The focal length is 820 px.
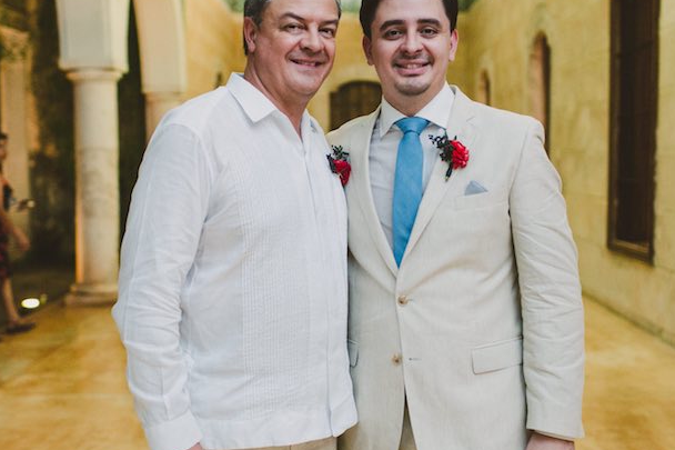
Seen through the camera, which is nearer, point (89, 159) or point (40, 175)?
point (89, 159)

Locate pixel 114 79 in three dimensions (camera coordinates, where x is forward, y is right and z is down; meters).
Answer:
(7.71, -2.09, -1.37)

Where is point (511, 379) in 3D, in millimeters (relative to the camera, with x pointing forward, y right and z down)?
(1841, 393, 349)

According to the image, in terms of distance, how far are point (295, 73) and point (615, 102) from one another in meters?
5.97

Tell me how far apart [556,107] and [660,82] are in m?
3.13

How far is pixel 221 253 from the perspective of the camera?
1.73 meters

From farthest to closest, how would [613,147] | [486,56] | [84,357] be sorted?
1. [486,56]
2. [613,147]
3. [84,357]

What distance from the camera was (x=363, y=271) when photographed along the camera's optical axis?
1.90 metres

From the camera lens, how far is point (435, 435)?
1.81m

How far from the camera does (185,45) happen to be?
37.6ft

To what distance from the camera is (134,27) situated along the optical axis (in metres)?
12.9

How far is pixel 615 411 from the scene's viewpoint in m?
4.40

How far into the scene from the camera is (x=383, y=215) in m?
1.89

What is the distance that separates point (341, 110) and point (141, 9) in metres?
7.93

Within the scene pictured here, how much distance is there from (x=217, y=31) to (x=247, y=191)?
44.4 feet

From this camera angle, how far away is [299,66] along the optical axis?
71.6 inches

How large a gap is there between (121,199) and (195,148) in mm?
11736

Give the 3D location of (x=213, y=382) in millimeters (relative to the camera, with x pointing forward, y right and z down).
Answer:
(1718, -260, 331)

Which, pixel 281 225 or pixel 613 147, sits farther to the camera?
pixel 613 147

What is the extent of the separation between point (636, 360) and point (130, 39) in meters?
9.82

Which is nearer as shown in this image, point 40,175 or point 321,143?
point 321,143

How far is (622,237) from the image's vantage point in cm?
740

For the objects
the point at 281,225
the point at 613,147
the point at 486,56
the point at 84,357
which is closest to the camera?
the point at 281,225
